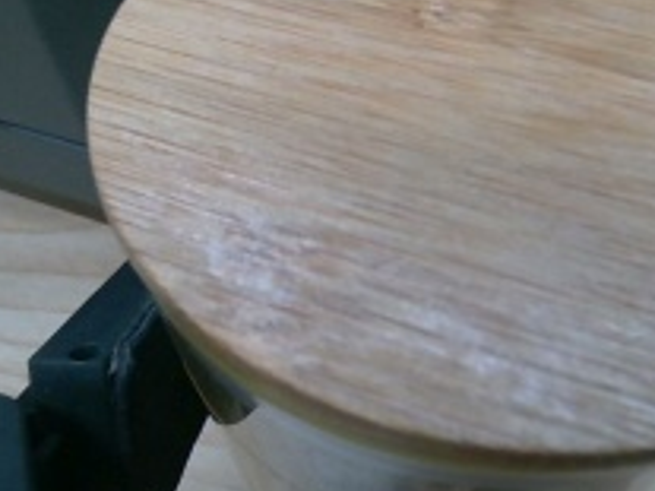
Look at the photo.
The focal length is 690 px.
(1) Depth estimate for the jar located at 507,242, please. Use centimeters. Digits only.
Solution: 5.2
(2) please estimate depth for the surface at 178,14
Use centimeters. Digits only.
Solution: 7.0
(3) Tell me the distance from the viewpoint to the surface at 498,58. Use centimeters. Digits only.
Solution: 6.4
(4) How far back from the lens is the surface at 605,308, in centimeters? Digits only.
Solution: 4.9
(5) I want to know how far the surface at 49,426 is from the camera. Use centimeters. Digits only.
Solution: 7.2
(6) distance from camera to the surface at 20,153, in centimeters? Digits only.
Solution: 16.4
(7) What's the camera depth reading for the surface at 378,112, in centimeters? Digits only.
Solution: 6.1
